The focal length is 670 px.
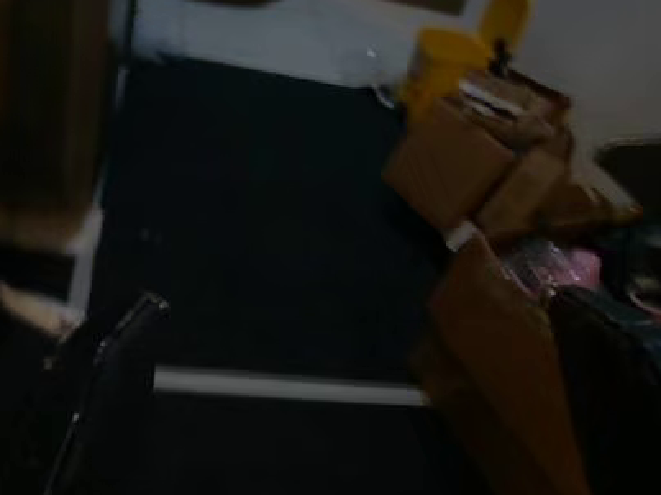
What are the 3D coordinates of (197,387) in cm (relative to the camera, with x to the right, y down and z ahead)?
(-19.8, 20.8, 99.5)

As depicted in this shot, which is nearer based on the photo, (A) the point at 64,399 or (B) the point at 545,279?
(A) the point at 64,399

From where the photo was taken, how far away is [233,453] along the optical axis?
3.056 feet

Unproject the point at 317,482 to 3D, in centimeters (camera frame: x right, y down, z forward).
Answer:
(-1.8, 32.6, 93.6)

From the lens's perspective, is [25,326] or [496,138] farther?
[496,138]

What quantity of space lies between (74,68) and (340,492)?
75.8 cm

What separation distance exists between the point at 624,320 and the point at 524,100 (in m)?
1.40

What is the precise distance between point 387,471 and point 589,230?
0.51 metres

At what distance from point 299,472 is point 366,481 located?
0.326ft

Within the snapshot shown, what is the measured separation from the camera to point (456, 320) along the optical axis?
1.03 meters

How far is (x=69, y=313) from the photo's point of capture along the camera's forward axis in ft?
3.35

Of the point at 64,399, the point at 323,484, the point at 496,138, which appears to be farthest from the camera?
the point at 496,138

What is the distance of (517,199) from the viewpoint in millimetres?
1317

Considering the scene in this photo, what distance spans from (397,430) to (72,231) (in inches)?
25.79

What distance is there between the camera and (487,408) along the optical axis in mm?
1010

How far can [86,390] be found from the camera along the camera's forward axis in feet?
0.26

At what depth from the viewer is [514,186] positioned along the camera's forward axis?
4.339 feet

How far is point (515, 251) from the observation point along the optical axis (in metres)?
1.01

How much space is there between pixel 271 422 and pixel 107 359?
3.064 feet

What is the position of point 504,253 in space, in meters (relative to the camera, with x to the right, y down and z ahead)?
(0.264, 0.007, 1.025)

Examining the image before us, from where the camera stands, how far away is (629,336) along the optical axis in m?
0.09

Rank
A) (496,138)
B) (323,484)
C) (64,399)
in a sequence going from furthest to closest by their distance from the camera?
1. (496,138)
2. (323,484)
3. (64,399)
